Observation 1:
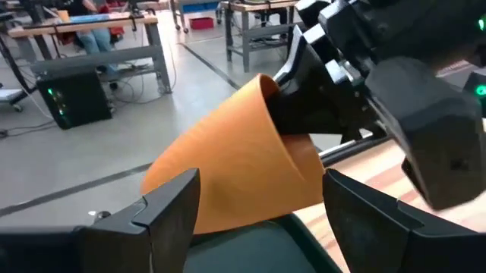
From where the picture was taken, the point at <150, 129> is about 222 cm away.
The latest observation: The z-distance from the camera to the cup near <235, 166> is 12 cm.
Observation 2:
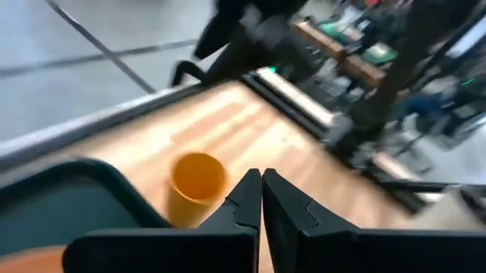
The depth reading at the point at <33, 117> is 128 cm.
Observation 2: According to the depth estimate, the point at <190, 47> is 253 cm from the camera.
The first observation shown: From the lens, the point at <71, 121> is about 230 cm away.
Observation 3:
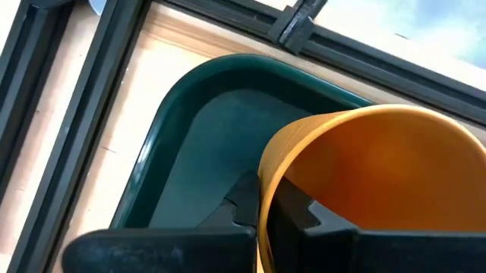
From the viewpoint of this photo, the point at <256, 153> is 19 cm away.
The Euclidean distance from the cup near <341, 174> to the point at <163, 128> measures 12 cm.
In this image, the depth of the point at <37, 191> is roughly 18 cm.
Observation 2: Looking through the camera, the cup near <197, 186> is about 36 cm away.
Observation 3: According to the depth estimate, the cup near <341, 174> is 14 cm from the camera.
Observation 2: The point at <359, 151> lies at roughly 64 cm from the camera.
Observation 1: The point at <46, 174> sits 177 cm from the camera.
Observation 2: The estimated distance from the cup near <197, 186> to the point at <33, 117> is 140 cm.
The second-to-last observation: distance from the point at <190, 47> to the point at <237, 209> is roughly 270 cm
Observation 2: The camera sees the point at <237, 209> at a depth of 7 cm.
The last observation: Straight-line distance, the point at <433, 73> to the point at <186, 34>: 19 cm.
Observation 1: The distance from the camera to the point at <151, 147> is 201 cm.
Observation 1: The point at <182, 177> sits 9 cm from the camera.
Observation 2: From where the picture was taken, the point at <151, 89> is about 184 cm away.
